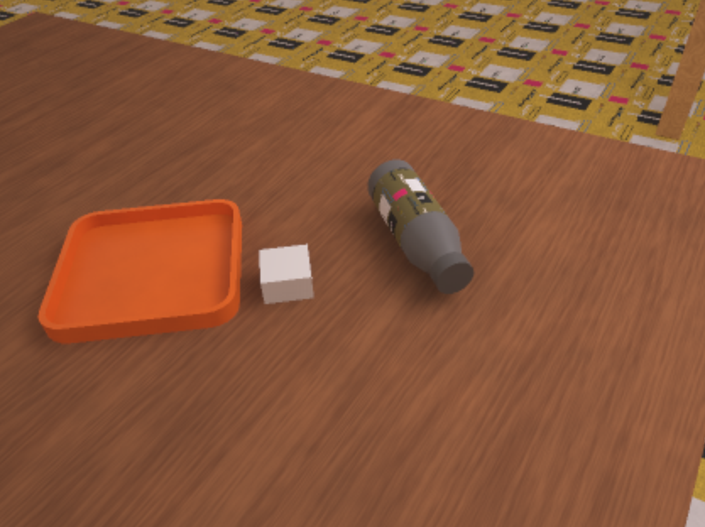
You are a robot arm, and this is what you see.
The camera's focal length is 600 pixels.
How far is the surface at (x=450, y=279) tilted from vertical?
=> 1°
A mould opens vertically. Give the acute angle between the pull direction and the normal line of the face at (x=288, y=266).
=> 0°
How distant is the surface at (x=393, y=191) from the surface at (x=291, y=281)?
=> 118 millimetres
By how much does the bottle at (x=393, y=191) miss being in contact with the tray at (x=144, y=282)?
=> 116 millimetres
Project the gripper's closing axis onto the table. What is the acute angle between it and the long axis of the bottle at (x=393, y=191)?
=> 71°
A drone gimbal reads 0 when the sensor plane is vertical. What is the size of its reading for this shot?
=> 40°
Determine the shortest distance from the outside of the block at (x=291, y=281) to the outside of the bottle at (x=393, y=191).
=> 71 millimetres
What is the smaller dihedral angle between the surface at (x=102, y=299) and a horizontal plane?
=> 0°
